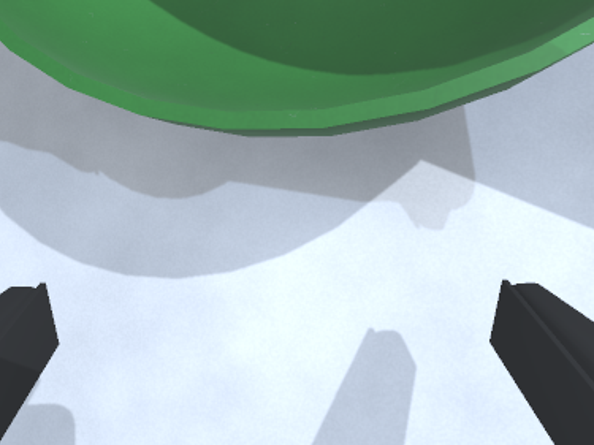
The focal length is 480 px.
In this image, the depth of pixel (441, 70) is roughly 10.8 cm.
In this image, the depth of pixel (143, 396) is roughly 13.7 cm.
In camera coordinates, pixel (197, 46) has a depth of 13.1 cm.
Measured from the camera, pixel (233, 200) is 13.9 cm away.
